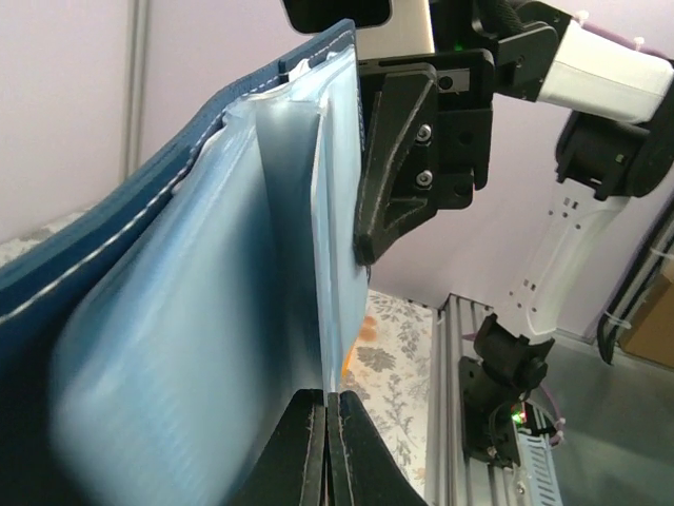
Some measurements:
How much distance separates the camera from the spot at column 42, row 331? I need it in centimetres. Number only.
5.6
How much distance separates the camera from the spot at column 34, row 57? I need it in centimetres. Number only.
64.7
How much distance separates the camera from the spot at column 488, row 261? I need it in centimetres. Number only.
90.4
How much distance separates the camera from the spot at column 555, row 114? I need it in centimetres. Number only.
77.7
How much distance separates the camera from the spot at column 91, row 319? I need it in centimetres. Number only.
6.0
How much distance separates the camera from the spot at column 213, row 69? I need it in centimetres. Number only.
85.4
